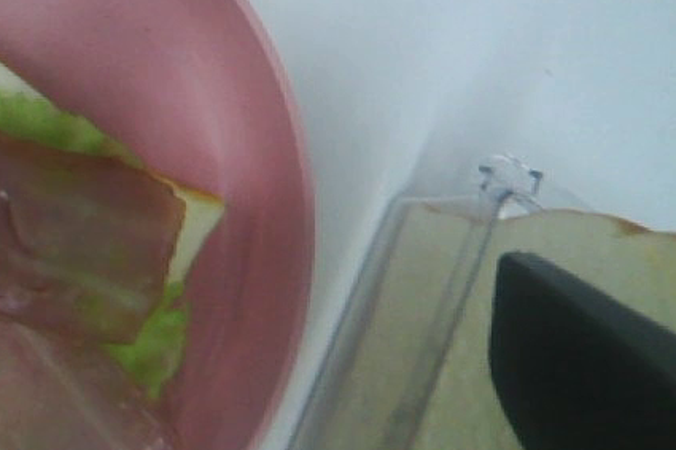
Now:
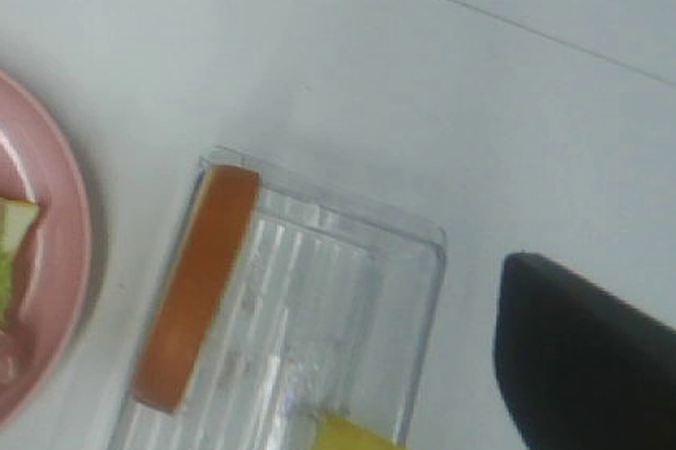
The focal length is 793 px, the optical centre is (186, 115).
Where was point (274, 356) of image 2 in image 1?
hidden
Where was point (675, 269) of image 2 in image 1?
out of view
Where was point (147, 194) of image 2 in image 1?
[339, 193]
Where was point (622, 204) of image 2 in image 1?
out of view
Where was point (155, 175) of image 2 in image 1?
[353, 165]
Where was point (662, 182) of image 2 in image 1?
out of view
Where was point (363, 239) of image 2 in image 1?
hidden
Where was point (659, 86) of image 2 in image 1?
out of view
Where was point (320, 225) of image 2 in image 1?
hidden
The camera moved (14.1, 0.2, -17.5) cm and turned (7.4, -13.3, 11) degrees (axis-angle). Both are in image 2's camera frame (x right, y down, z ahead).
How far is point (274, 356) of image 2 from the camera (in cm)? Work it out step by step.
Match in image 1: hidden, so can't triangulate
Depth ≈ 42.4 cm
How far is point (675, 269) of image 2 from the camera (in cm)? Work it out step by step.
Match in image 1: out of view, so can't triangulate
Depth ≈ 48.0 cm
